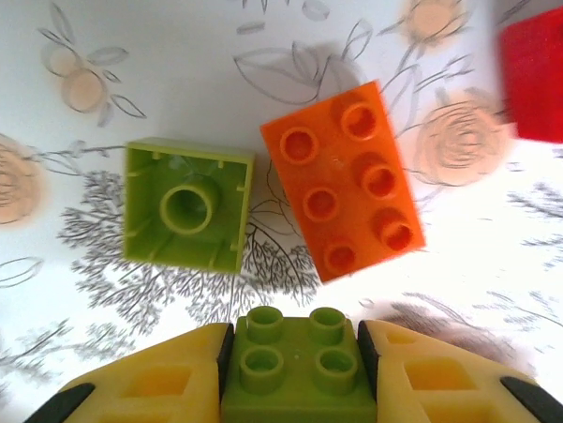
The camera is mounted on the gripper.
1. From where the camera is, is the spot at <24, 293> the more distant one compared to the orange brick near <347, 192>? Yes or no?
Yes
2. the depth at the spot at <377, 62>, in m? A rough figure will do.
0.11 m
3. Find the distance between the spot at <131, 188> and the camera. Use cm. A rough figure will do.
9 cm
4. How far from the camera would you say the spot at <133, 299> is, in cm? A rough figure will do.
13 cm
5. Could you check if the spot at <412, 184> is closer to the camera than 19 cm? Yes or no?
Yes
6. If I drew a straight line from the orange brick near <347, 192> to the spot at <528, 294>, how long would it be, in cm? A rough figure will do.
8 cm
